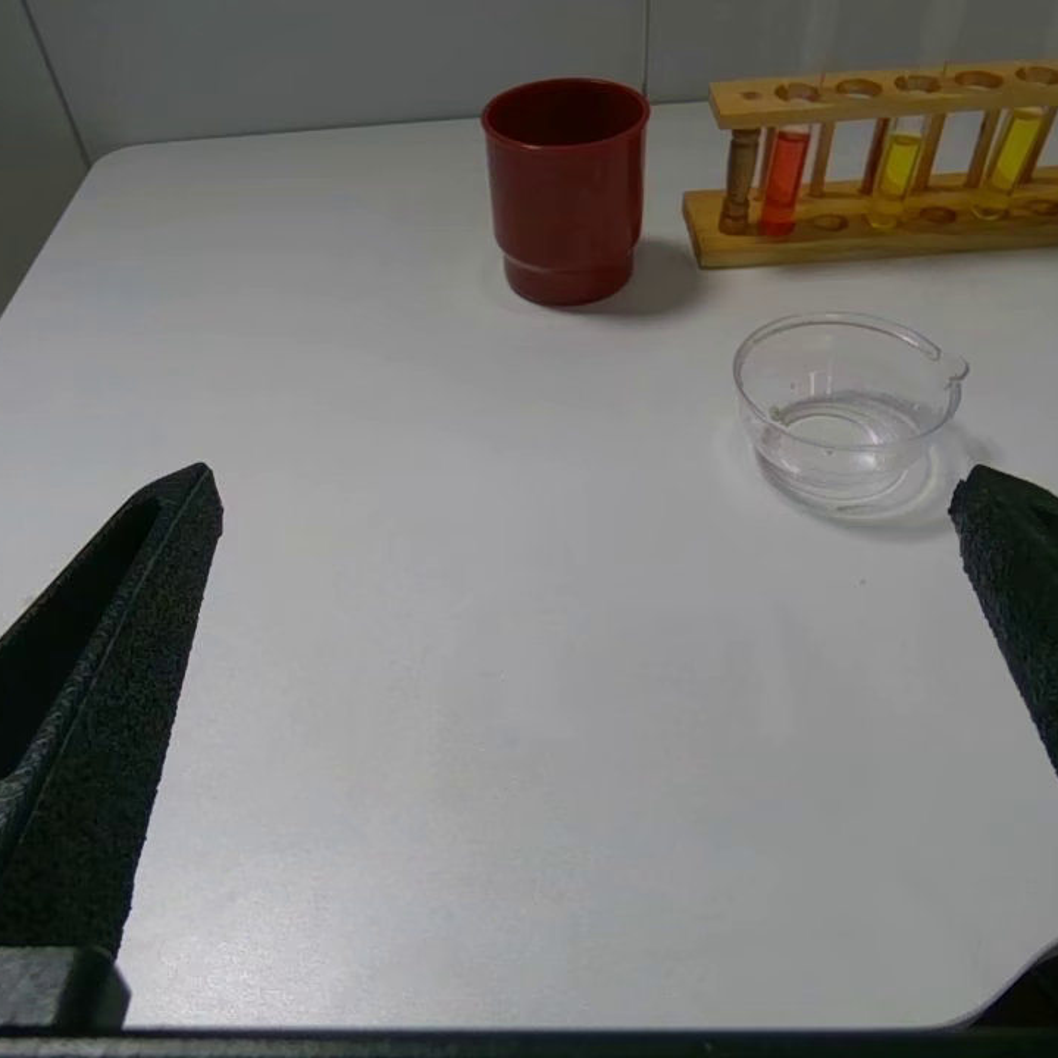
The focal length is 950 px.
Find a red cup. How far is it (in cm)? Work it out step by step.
Position in the image: (575, 237)
Edge pixels: (565, 78), (565, 304)
Span in pixels = 304 - 78 = 226 px
Physical span ~ 11.5 cm
Distance = focal length * physical span / span in pixels = 950 * 11.5 / 226 = 48.3 cm
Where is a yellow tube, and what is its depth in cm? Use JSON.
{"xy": [1026, 119], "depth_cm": 47.0}
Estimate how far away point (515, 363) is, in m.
0.463
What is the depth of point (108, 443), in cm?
44.3
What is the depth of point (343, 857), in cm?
29.4
